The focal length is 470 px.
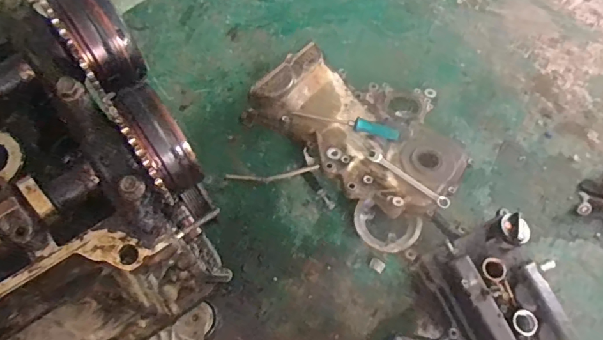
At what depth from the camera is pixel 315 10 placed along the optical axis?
1.076 m

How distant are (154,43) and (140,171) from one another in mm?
809

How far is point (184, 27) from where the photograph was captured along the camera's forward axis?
1053 millimetres

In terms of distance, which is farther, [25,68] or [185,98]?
[185,98]

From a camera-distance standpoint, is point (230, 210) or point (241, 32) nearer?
point (230, 210)

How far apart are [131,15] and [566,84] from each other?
969 millimetres

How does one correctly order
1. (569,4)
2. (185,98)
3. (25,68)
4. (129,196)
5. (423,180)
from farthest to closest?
(569,4) > (185,98) > (423,180) > (25,68) > (129,196)

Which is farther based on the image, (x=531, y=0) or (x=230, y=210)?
(x=531, y=0)

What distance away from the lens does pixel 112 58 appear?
33.2 centimetres

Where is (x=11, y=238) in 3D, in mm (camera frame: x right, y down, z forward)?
(-179, 42, 287)

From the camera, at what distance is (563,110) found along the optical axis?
3.188 feet

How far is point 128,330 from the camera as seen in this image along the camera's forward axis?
65.4cm

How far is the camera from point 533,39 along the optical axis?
1.049 m

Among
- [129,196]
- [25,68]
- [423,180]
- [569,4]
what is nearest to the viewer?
[129,196]

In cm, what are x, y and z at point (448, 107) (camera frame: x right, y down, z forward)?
(30.4, -12.8, 96.4)

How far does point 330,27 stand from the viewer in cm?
106.1

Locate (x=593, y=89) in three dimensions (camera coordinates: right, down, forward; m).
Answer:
(0.623, -0.171, 0.996)

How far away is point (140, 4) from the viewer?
1.079 meters

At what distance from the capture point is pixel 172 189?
12.58 inches

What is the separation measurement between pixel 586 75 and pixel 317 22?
597 millimetres

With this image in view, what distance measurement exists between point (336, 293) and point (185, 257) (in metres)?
0.321

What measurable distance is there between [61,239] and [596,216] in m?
0.900

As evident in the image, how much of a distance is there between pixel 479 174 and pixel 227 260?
0.503m
